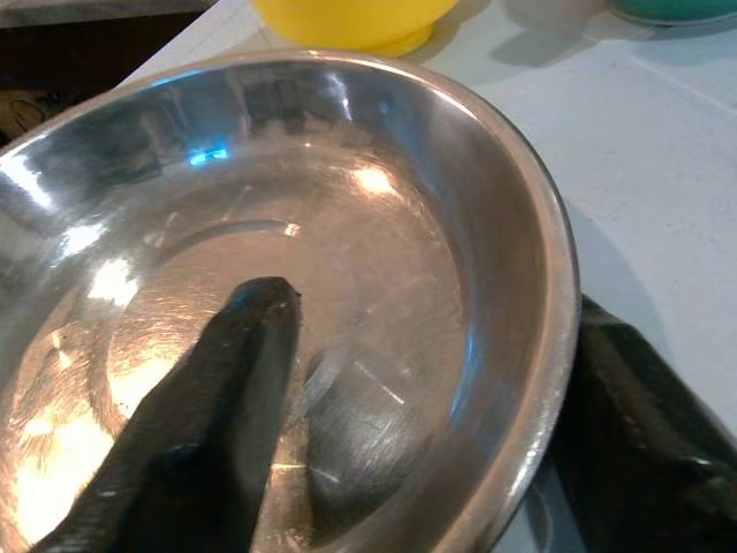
distance camera point (288, 464)
Measure in cm. -> It's roughly 10.4cm from the lens.
Point (51, 480) — depth in cm? -> Somewhere near 11.5cm.
What's the depth to point (139, 264) in cm? -> I'd say 15.8cm.
